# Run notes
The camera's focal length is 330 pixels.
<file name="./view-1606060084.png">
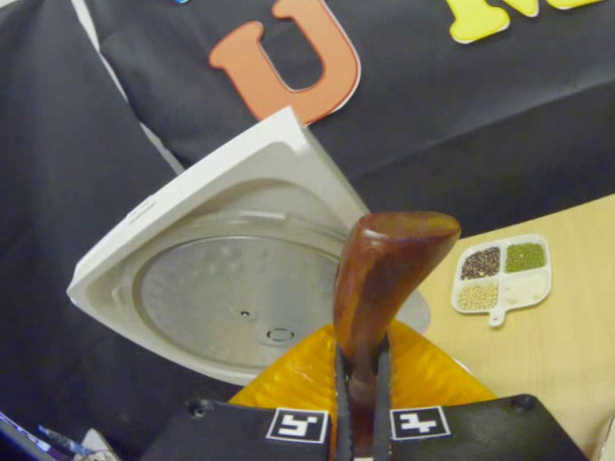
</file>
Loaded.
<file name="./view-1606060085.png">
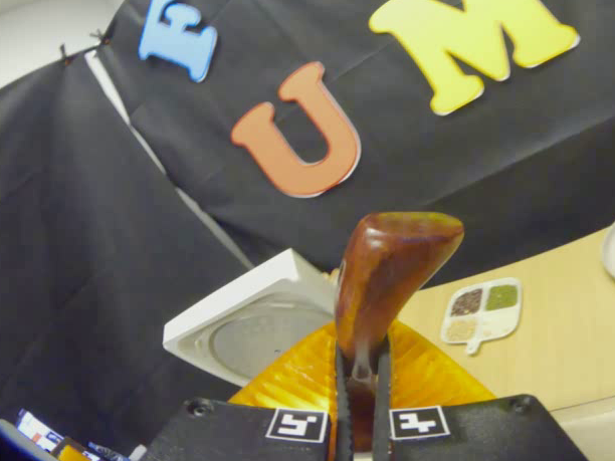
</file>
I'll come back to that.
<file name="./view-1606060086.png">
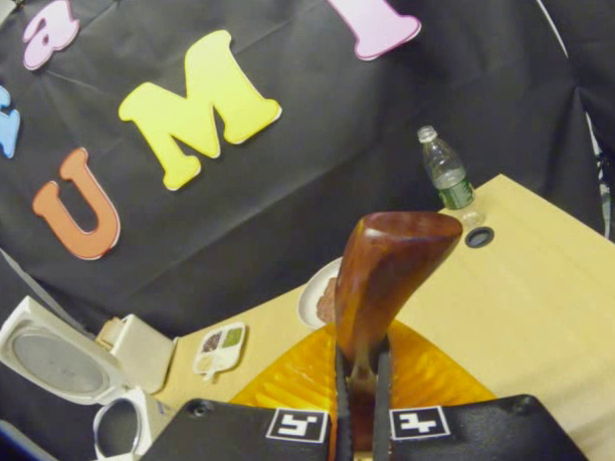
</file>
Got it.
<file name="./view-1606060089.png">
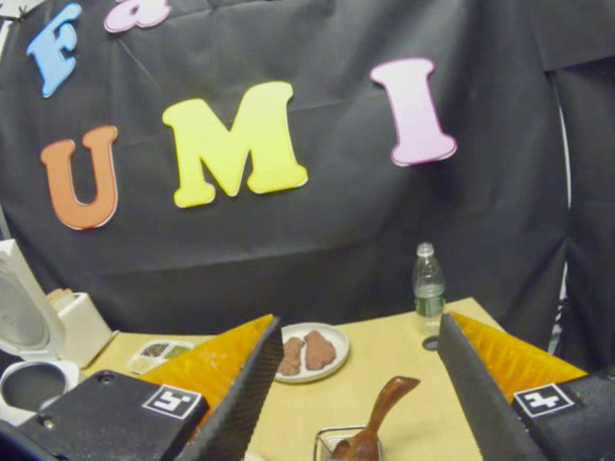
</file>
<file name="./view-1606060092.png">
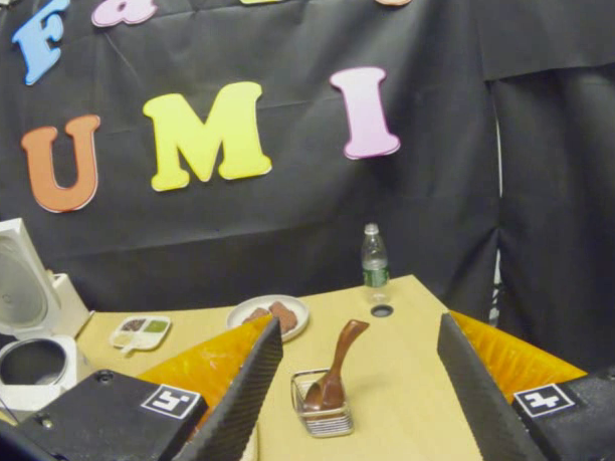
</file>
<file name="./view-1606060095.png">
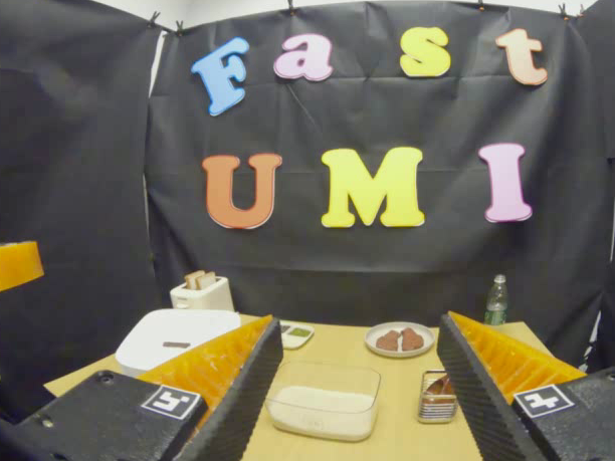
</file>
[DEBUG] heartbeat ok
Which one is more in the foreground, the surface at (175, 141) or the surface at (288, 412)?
the surface at (288, 412)
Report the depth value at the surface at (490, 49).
approximately 95.6 cm
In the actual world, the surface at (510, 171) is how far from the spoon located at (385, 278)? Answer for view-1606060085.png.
approximately 63.5 cm
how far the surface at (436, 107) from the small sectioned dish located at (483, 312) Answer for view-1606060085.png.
approximately 48.1 cm
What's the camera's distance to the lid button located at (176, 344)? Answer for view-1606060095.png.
approximately 53.0 cm
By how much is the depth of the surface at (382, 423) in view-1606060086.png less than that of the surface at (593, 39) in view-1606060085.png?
25.4 cm
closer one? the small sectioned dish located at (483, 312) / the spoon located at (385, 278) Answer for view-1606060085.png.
the spoon
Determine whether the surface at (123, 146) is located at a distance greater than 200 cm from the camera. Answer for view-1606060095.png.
no
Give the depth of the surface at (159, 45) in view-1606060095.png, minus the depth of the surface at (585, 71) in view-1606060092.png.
57.1 cm
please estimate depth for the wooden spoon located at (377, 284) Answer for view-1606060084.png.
approximately 9.4 cm
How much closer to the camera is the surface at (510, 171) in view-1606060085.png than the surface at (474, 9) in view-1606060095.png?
39.2 cm
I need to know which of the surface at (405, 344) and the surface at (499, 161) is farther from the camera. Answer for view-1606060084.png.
the surface at (499, 161)
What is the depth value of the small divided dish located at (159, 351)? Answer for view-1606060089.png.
approximately 69.6 cm
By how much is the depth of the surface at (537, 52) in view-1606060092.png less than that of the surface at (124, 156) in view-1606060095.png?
37.7 cm
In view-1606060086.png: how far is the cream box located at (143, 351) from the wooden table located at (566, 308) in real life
approximately 89.3 cm
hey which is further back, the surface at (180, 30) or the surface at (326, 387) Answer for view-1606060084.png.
the surface at (180, 30)
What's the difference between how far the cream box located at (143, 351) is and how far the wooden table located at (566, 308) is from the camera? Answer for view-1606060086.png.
approximately 42.0 cm
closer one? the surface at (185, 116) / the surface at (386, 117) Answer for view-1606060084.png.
the surface at (386, 117)
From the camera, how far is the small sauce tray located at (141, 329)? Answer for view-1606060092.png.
approximately 73.3 cm
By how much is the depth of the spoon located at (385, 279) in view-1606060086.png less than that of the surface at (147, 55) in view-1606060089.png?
62.5 cm
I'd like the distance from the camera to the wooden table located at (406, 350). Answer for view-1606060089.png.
approximately 57.6 cm
